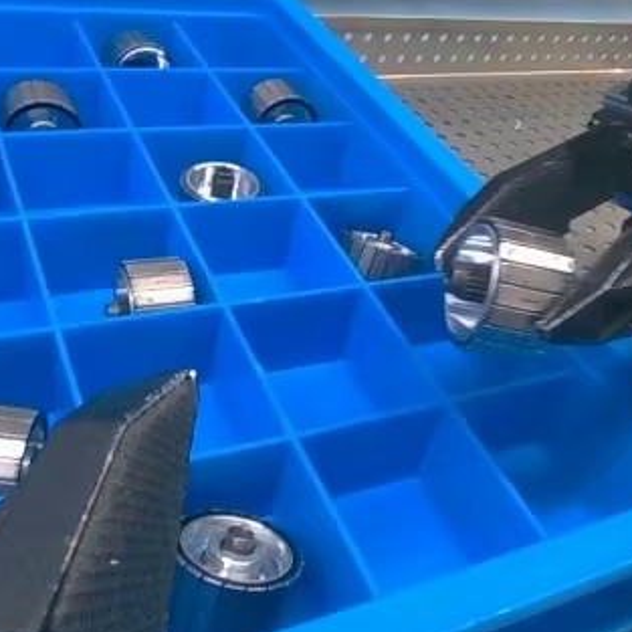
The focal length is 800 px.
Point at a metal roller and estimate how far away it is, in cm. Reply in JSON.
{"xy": [509, 271], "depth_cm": 19.9}
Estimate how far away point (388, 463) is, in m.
0.238
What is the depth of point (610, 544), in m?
0.184
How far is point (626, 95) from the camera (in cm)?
23.9
